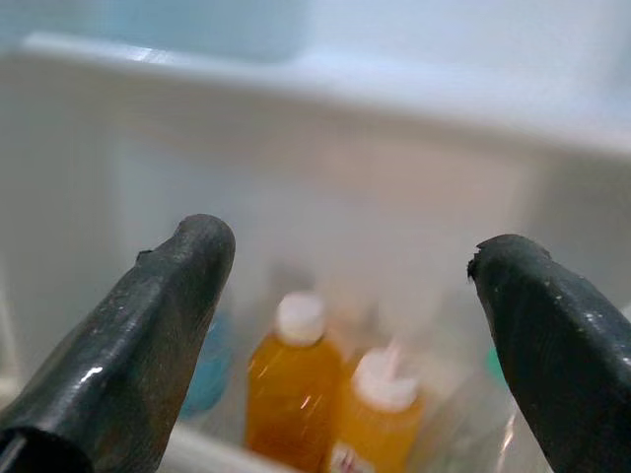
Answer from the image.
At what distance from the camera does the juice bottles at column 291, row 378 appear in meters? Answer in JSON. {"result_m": 0.239}
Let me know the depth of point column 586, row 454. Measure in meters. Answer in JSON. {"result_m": 0.062}
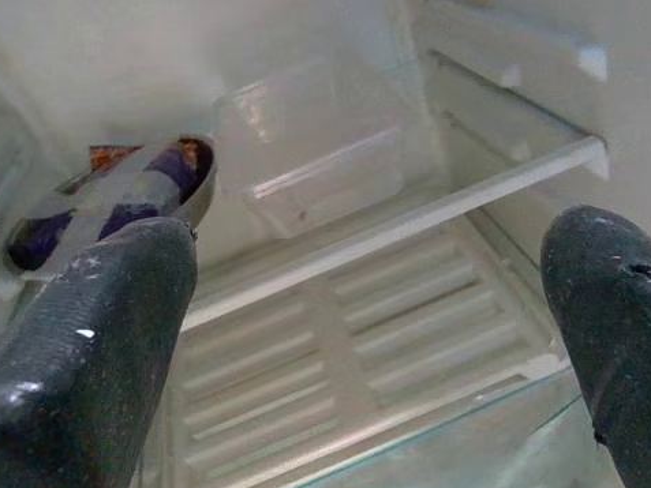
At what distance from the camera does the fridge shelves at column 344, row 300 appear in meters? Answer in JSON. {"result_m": 0.493}
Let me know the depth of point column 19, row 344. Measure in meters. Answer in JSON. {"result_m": 0.063}
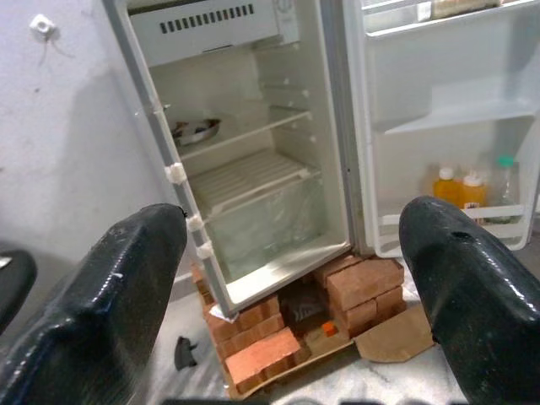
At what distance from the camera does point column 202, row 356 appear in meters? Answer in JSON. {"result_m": 1.073}
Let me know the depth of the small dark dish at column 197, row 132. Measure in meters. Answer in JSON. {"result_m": 0.870}
